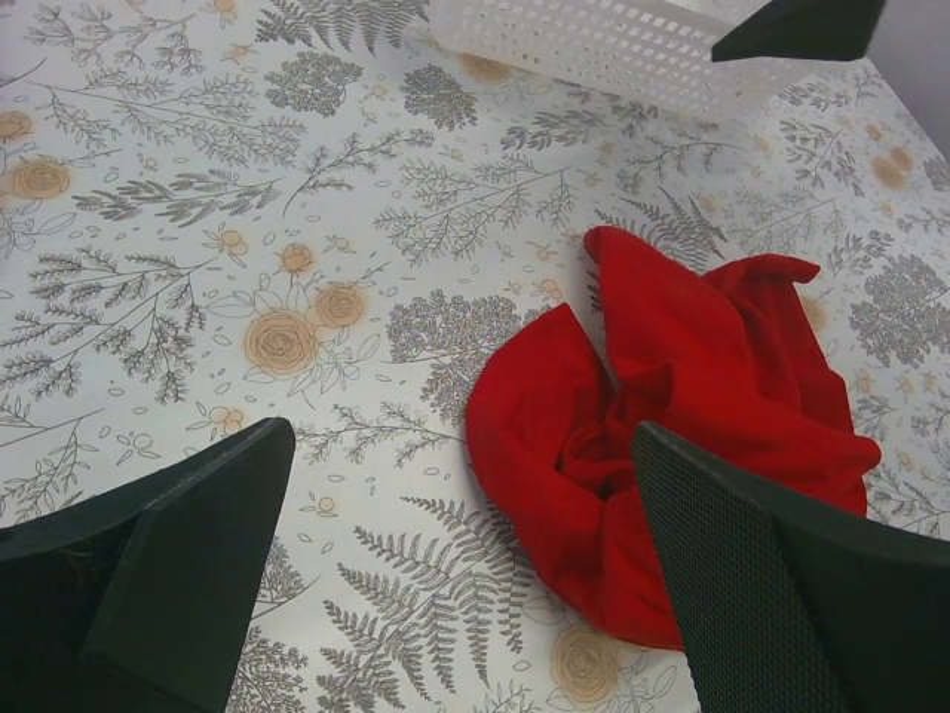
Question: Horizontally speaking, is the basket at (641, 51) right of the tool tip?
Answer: Yes

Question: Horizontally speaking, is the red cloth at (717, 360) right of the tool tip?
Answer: Yes

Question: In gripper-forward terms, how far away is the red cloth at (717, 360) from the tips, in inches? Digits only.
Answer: 5.1

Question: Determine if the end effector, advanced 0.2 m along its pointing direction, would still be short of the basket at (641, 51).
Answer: Yes

